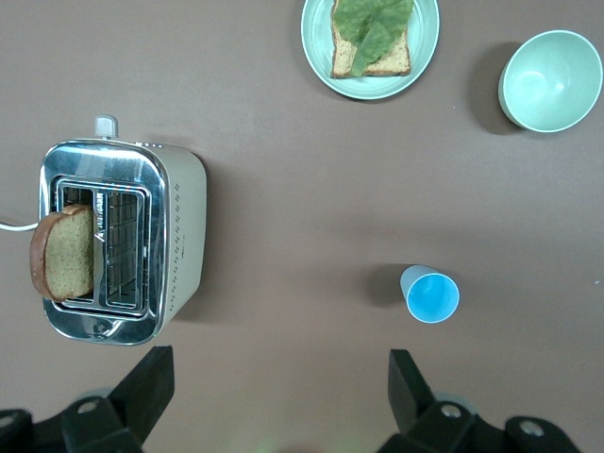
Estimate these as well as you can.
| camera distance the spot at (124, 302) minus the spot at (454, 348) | -18 cm |
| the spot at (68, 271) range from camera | 42 cm |
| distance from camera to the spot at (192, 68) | 57 cm |
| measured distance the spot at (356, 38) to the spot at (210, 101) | 24 cm |
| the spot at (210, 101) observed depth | 57 cm |
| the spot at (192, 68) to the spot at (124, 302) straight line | 36 cm |
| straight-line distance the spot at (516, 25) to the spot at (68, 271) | 70 cm |
